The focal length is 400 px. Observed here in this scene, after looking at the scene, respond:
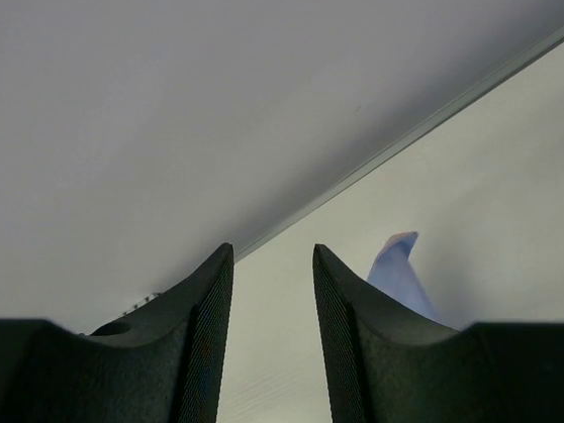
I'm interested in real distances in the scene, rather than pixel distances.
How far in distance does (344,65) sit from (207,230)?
0.251 meters

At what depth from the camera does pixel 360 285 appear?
0.346 feet

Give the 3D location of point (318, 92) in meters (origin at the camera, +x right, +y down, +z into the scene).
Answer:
(0.029, -0.094, 0.312)

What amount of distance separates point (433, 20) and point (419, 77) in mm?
59

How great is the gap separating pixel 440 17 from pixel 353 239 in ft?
0.670

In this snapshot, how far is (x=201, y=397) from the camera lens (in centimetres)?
8.8

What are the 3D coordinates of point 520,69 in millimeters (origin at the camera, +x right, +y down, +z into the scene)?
(196, -118, 323)

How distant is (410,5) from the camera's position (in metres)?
0.265

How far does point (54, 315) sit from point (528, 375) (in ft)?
1.976

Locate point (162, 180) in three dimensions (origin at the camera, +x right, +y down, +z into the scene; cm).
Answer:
(-10.4, -2.7, 34.2)

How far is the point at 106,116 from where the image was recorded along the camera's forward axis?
259 millimetres

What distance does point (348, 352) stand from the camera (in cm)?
8.5

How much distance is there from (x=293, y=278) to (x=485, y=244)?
192 millimetres

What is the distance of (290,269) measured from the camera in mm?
431

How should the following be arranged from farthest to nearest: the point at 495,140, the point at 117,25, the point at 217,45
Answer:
1. the point at 495,140
2. the point at 217,45
3. the point at 117,25

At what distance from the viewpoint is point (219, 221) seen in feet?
1.482

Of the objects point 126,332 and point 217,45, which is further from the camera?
point 217,45

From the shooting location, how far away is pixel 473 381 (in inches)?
1.52

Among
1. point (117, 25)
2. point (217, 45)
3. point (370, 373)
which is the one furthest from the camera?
point (217, 45)

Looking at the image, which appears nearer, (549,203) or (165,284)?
(549,203)

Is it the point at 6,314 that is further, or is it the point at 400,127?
the point at 6,314

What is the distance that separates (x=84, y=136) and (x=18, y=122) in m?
0.039

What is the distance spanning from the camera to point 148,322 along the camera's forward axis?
79 millimetres
